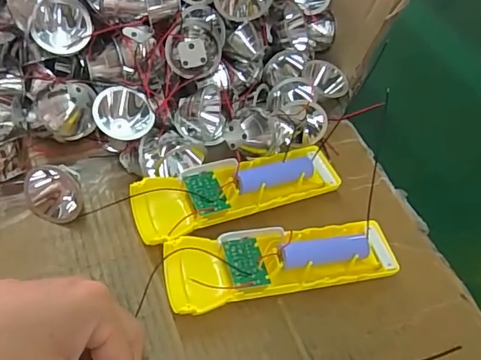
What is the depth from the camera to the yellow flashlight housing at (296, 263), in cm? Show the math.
Edges: (163, 279), (394, 254)
Actual span parallel to the image plane ≈ 15.7 cm
Apparent span = sqrt((394 - 163)^2 + (279 - 254)^2) = 232 px
Focal length ≈ 480 px
Distance from the camera = focal length * actual span / apparent span = 480 * 15.7 / 232 = 32.5 cm
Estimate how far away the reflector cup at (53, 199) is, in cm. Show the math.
Edges: (23, 194), (82, 194)
Actual span parallel to the image plane ≈ 4.1 cm
Apparent span = 82 - 23 = 59 px
Distance from the camera = focal length * actual span / apparent span = 480 * 4.1 / 59 = 33.4 cm
